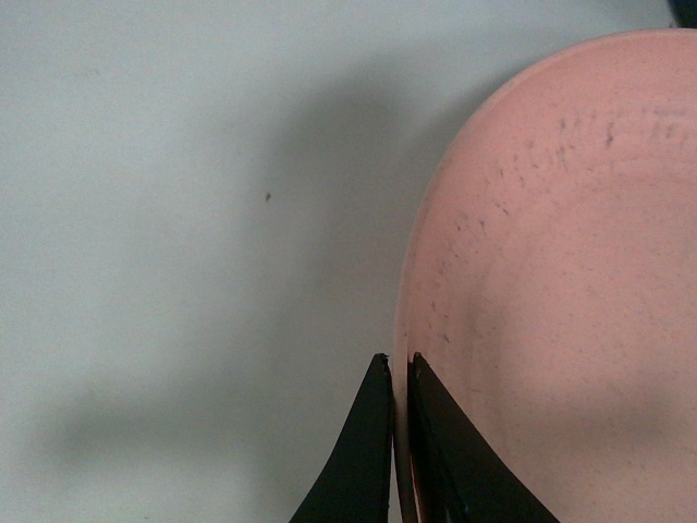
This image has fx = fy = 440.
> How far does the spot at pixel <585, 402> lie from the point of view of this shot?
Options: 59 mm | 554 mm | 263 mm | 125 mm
125 mm
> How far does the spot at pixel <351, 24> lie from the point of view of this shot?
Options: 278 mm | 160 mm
160 mm
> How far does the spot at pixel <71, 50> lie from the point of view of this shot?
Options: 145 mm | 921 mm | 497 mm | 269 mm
145 mm
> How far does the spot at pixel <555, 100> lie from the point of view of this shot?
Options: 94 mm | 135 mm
135 mm
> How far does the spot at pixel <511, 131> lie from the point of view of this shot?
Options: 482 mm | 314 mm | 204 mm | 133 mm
133 mm
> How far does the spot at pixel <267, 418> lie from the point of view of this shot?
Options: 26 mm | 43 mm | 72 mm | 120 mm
120 mm
